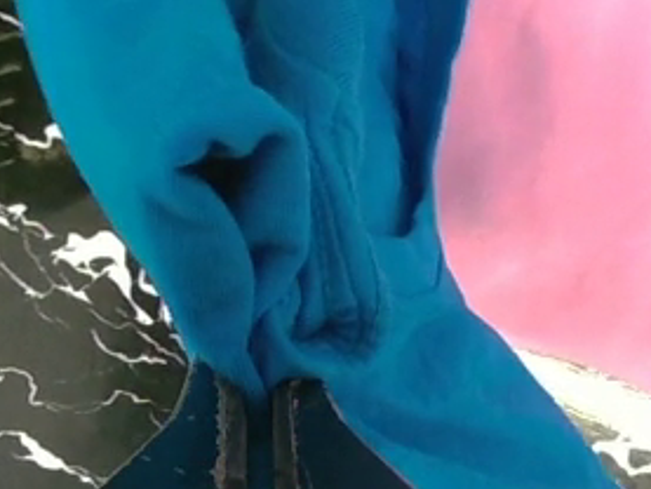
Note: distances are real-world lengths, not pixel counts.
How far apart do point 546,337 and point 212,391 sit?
268 millimetres

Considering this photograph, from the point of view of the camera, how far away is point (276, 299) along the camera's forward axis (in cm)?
14.2

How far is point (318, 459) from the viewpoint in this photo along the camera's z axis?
97 mm

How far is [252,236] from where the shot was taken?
5.63 inches

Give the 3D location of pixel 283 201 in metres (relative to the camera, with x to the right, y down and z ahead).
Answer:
(-0.007, -0.007, 0.143)

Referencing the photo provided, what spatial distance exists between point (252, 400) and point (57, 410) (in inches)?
14.76

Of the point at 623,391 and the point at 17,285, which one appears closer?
the point at 623,391

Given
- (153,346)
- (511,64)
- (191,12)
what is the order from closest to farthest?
(191,12) → (511,64) → (153,346)

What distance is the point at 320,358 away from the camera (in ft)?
0.475

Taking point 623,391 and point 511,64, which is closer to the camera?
point 511,64

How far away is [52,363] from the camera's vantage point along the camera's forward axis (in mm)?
459

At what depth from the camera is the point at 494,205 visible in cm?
35.3

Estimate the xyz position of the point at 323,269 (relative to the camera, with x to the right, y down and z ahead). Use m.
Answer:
(-0.001, 0.004, 0.150)

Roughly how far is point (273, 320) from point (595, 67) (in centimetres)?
22.1

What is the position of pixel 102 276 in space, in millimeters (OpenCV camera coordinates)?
(-107, 15, 434)

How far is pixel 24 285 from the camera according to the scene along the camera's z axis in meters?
0.449

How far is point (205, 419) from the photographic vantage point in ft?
0.362

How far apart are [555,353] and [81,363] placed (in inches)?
9.06

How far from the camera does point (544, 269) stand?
358mm

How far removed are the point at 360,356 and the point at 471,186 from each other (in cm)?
21.1

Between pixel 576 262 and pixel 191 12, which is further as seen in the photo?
pixel 576 262

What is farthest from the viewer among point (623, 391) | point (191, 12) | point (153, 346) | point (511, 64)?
point (153, 346)

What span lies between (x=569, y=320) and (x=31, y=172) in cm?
25.0
